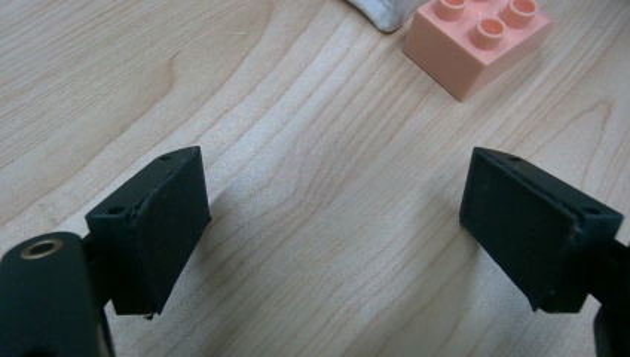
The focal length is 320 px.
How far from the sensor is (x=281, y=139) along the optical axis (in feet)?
0.367

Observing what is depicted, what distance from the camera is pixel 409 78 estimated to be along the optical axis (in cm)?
12.4

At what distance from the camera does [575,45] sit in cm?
13.3

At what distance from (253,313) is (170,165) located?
46 millimetres

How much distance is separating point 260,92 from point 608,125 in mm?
128

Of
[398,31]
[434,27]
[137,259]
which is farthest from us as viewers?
[398,31]

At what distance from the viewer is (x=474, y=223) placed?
0.089m

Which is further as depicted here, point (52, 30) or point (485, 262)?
point (52, 30)

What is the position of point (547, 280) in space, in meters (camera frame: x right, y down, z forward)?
(0.044, 0.019, 0.060)

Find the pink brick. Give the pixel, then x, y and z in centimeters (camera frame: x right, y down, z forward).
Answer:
(479, 42), at (5.4, -4.5, 10.5)

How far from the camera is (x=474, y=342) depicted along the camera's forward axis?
8.8 cm

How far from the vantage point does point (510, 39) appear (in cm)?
10.7

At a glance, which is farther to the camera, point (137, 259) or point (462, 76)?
point (462, 76)

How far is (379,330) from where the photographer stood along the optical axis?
0.089 metres

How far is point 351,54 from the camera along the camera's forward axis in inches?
5.03

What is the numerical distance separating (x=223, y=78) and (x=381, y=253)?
8.5cm

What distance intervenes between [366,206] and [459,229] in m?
0.030

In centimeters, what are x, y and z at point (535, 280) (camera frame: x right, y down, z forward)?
(4.3, 2.0, 6.3)
